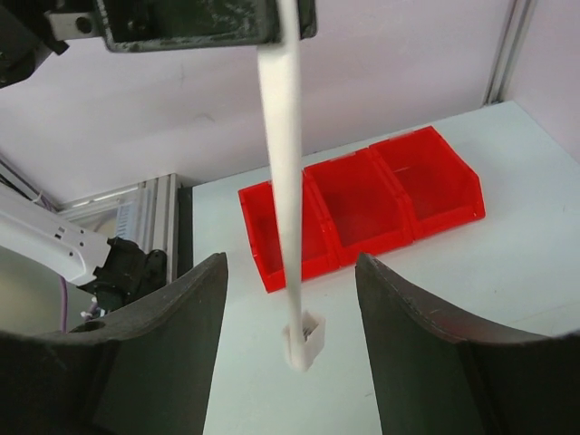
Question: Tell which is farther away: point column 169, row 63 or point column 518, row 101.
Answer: point column 518, row 101

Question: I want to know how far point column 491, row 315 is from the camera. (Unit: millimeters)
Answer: approximately 488 mm

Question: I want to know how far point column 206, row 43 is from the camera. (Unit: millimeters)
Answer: approximately 130 mm

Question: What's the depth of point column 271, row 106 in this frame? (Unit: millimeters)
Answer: approximately 123 mm

